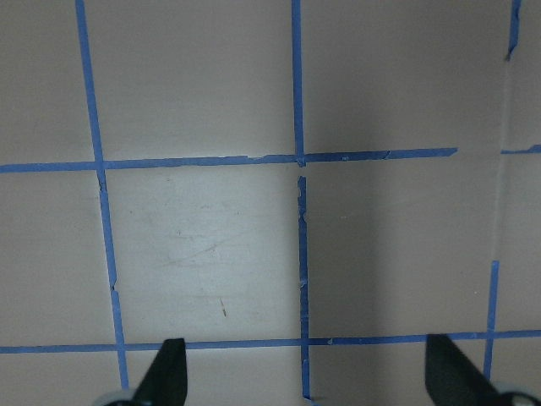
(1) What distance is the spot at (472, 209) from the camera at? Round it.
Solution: approx. 0.48 m
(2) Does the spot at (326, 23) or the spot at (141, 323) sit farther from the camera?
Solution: the spot at (141, 323)
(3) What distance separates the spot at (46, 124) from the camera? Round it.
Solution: approx. 0.46 m
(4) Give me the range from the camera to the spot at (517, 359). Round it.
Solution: approx. 0.52 m
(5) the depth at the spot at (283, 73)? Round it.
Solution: approx. 0.45 m
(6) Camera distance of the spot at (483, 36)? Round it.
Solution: approx. 0.44 m
